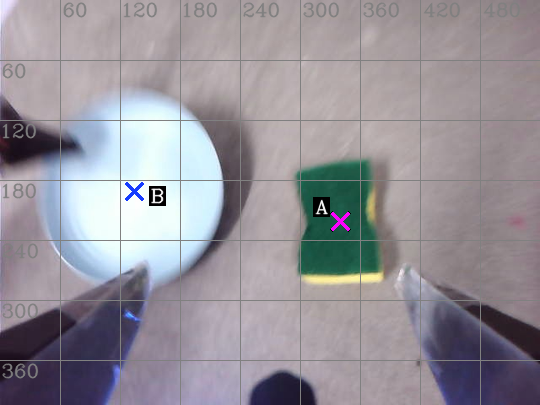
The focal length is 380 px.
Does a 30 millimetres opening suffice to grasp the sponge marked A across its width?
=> No
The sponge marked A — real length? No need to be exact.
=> 103 millimetres
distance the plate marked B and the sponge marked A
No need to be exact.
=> 246 millimetres
